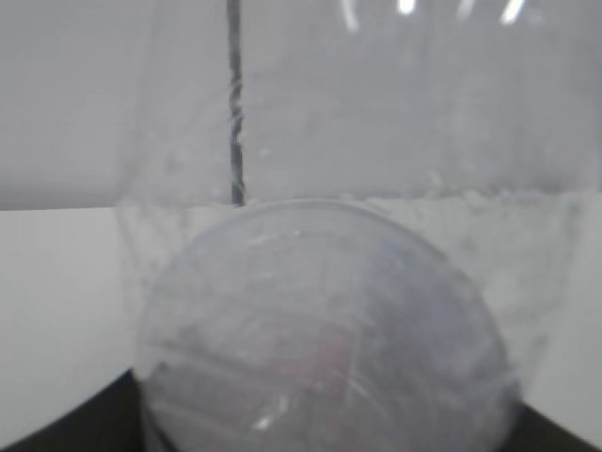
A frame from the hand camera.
Q: Can you tell if the spot at pixel 265,129 is more than 7in away from the camera? Reply YES or NO.
A: YES.
Q: Which is farther from the spot the photo was taken from, the spot at pixel 235,92 or the spot at pixel 566,382?
A: The spot at pixel 235,92.
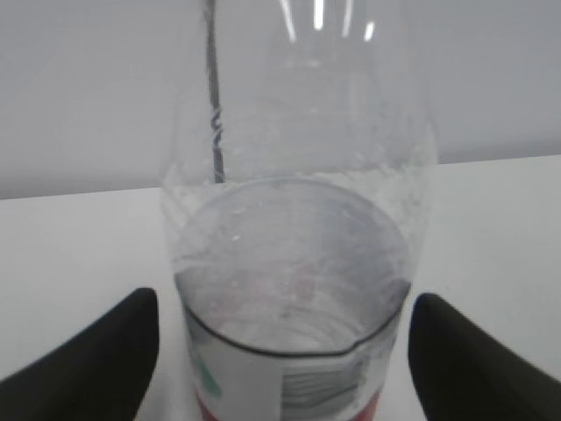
Q: Can you tell if the spot at pixel 23,139 is more than 7in away from the camera? Reply YES or NO.
A: YES.
Q: Which is farther from the spot the photo was taken from, the spot at pixel 81,138 or the spot at pixel 484,353?
A: The spot at pixel 81,138.
